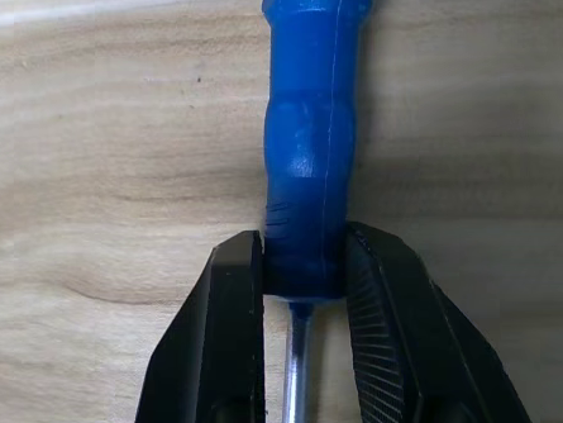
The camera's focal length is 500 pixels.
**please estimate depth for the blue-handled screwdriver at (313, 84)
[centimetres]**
Roughly 9.5 centimetres.

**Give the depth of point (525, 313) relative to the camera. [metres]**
0.102 metres from the camera.

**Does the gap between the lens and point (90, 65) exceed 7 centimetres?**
Yes

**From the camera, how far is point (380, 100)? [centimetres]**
11.1 centimetres or so.

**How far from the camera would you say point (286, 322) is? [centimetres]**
About 10.6 centimetres from the camera.

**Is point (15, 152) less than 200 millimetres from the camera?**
Yes

